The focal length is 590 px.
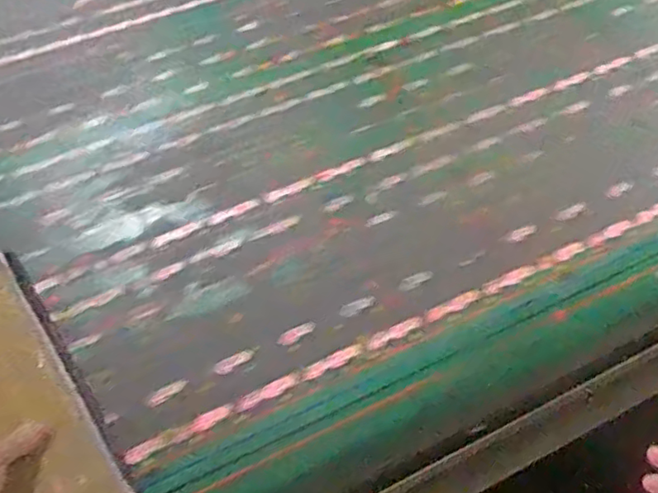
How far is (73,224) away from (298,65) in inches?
16.03

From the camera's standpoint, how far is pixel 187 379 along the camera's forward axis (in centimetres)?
70.8

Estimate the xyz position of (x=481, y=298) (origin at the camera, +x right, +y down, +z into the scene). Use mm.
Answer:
(185, 63, 691)

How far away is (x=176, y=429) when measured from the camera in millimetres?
680

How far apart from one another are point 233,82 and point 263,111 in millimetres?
83

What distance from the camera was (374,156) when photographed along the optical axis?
0.84 meters

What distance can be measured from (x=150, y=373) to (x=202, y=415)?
84 mm

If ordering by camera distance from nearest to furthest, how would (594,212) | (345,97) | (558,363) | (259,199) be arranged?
(558,363) < (594,212) < (259,199) < (345,97)

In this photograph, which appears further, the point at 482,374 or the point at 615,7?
the point at 615,7

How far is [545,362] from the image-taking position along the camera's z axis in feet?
2.14

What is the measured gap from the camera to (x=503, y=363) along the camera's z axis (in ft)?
2.15

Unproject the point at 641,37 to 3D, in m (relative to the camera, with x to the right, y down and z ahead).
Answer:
(0.517, -0.347, 0.900)

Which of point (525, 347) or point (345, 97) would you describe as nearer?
point (525, 347)

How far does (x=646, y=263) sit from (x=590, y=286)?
80 mm

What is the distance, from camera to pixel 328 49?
980mm

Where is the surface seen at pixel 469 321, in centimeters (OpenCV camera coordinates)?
(16.8, 8.9, 68.0)

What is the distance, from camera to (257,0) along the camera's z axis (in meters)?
1.10

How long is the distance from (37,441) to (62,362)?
0.370 ft

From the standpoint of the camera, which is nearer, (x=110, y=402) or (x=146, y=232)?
(x=110, y=402)

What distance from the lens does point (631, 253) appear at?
27.11 inches

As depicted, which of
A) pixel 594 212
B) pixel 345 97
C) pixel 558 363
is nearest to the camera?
pixel 558 363

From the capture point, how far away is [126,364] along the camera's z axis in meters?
0.73

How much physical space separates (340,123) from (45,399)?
1.673 ft
